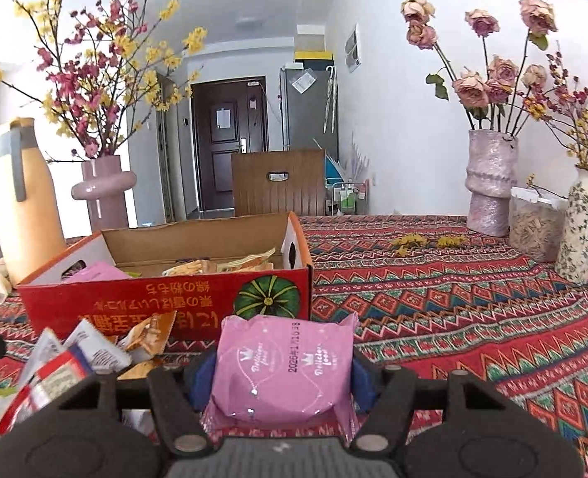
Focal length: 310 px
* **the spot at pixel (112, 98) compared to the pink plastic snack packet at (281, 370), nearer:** pink plastic snack packet at (281, 370)
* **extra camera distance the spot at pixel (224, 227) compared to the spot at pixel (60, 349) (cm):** 30.1
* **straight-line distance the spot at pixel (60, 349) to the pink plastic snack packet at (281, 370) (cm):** 17.2
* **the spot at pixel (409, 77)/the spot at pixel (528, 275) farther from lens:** spot at pixel (409, 77)
